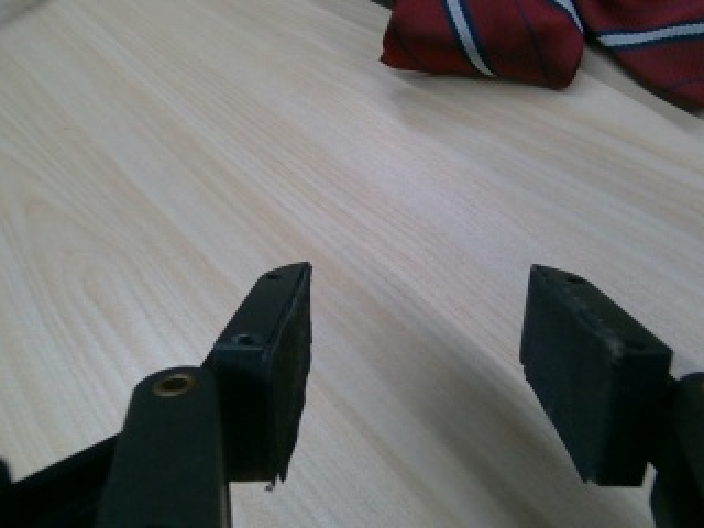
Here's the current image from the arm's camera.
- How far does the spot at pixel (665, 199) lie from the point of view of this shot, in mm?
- around 138 millimetres
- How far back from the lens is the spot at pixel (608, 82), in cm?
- around 15.8 centimetres
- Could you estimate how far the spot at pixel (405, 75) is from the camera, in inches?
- around 7.1 inches
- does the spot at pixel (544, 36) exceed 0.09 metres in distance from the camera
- yes
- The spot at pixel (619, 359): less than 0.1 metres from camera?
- yes
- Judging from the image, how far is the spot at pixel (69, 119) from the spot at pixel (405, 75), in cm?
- around 15.4 centimetres
